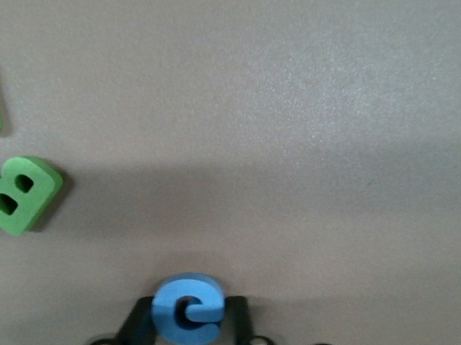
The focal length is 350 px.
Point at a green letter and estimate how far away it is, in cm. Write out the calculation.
Position in the image: (12, 201)
Edges: (1, 178), (42, 211)
Size in the image = sqrt((42 - 1)^2 + (211 - 178)^2) = 53 px
Actual size: about 2.2 cm
Distance from the camera = focal length * actual size / size in the image = 350 * 2.2 / 53 = 14.5 cm
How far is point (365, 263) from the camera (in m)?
0.154
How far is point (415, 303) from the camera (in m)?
0.157
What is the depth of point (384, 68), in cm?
14.3
